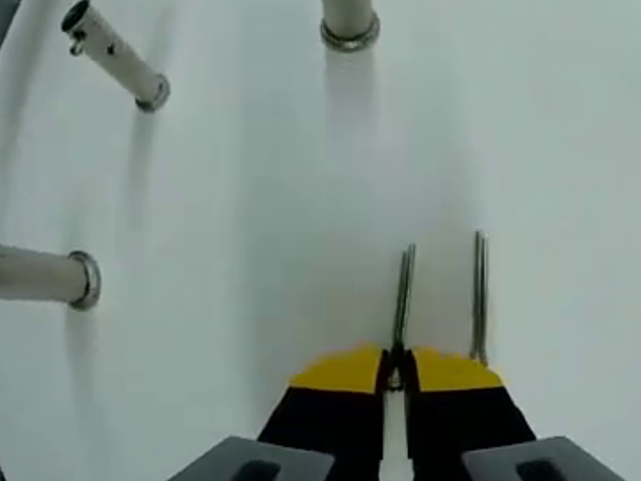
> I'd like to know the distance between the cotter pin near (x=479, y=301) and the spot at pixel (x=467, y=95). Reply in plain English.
It's about 0.080 m.
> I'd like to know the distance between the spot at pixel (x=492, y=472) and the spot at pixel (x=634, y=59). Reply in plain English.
It's about 0.189 m.
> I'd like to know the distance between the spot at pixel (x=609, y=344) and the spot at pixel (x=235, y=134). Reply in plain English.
It's about 0.171 m.
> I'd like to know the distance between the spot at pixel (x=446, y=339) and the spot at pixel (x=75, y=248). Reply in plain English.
It's about 0.164 m.
